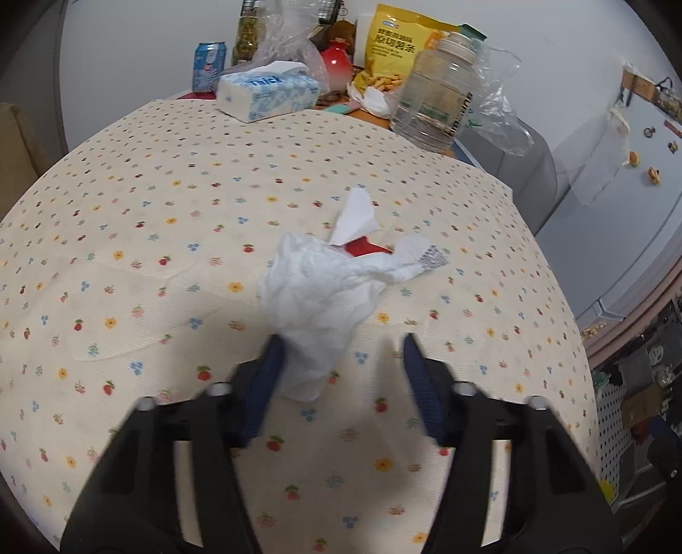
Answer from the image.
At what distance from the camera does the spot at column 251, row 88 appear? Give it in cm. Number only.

25.9

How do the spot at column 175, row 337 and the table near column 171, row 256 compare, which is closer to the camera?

spot at column 175, row 337

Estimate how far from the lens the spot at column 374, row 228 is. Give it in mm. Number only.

167

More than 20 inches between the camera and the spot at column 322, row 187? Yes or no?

No

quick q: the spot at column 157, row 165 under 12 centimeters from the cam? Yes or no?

No

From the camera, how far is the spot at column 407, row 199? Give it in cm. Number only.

25.8

